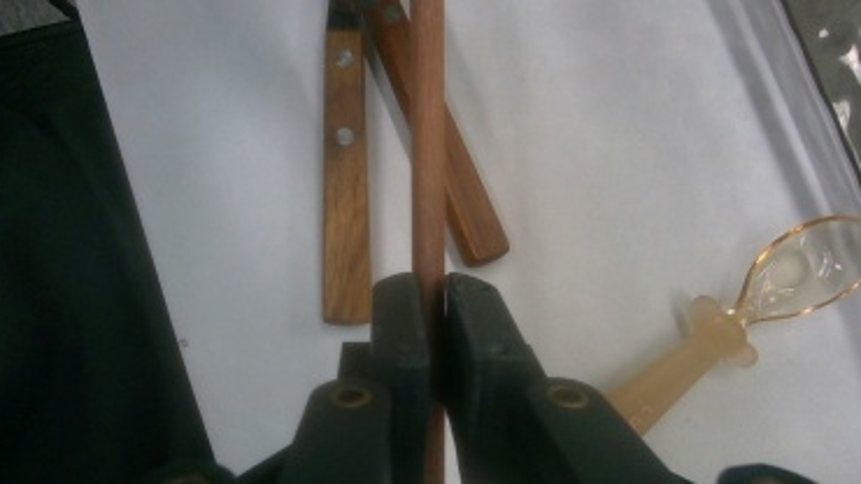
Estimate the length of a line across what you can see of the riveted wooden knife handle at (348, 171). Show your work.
True size ≈ 1.4 cm
Edge pixels: (324, 171), (366, 171)
Size in pixels = 366 - 324 = 42 px
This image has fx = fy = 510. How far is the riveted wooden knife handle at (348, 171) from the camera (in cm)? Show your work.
Depth = focal length · true size / size in pixels = 510 · 1.4 / 42 = 17.0 cm
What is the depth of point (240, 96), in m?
0.18
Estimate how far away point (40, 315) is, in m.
0.20
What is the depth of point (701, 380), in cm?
17.2
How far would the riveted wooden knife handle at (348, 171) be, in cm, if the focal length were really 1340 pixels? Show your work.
Depth = focal length · true size / size in pixels = 1340 · 1.4 / 42 = 44.7 cm
